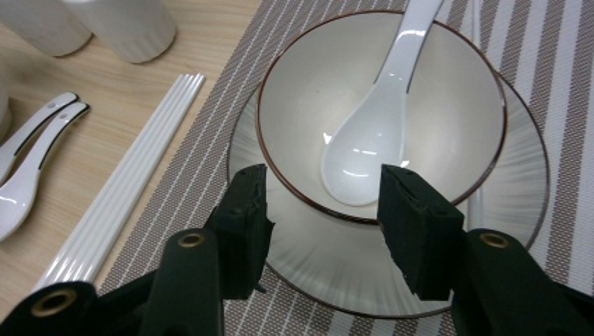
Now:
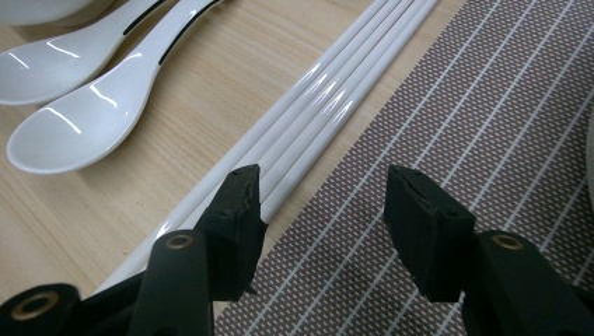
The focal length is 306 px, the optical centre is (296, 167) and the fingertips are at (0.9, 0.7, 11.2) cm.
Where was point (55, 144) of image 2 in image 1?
out of view
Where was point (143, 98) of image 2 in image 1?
[32, 192]
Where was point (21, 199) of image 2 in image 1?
out of view
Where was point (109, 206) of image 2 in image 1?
[22, 261]
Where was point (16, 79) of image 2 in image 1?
out of view
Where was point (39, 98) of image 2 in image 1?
out of view
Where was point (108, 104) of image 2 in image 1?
[10, 202]
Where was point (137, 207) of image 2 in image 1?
[40, 256]
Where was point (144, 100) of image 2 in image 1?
[34, 192]
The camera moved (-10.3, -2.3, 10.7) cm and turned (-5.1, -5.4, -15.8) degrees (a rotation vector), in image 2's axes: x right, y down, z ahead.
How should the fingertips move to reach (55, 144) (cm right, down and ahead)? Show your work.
In image 1: out of view, so can't triangulate
Depth ≈ 12.9 cm
Right of the camera = (x - centre x) * depth / focal length = (55 - 296) * 12.9 / 306 = -10.2 cm
Down from the camera = (y - centre y) * depth / focal length = (144 - 167) * 12.9 / 306 = -1.0 cm
From the fingertips = (right, down, depth) - fingertips = (-10.2, -1.0, 12.9) - (0.9, 0.7, 11.2) = (-11.1, -1.7, 1.7) cm
Between the fingers? no
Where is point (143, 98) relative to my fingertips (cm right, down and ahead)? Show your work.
In image 1: (32, 192)
Lens distortion: small
Without the rotation = (32, 192) rotated by (5.1, 5.4, 15.8) degrees = (83, 100)
Disparity in x = 83 - 143 = -60 px
Pixels from centre = 83 - 296 = -213 px
Depth = (focal length * move right - pixels from centre * move ahead) / disparity = (306 * (-10.3) - (-213) * 10.7) / (-60) = (-3151.8 - (-2279.1)) / (-60) = -872.7 / (-60) = 14.5 cm
Right of the camera = (x - centre x) * depth / focal length = (143 - 296) * 14.5 / 306 = -7.2 cm
Down from the camera = (y - centre y) * depth / focal length = (98 - 167) * 14.5 / 306 = -3.3 cm
From the fingertips = (right, down, depth) - fingertips = (-7.2, -3.3, 14.5) - (0.9, 0.7, 11.2) = (-8.1, -4.0, 3.3) cm
Between the fingers? no
